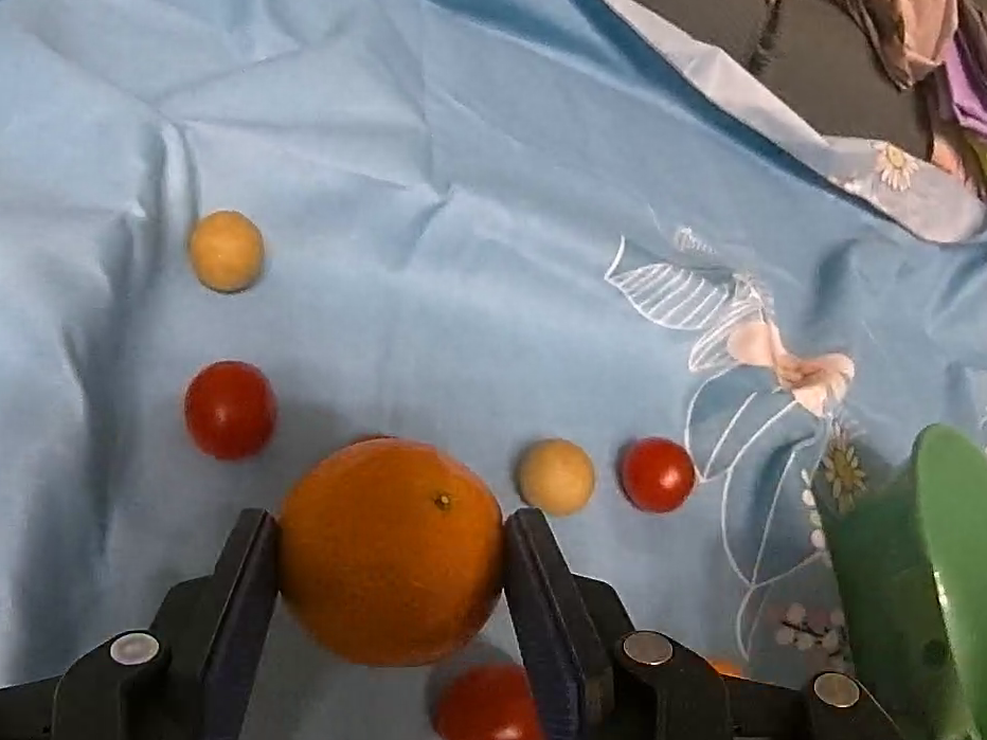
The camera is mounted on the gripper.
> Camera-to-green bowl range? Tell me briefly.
Roughly 16.5 centimeters from the viewpoint.
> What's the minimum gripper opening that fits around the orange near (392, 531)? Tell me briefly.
roughly 3.8 centimeters
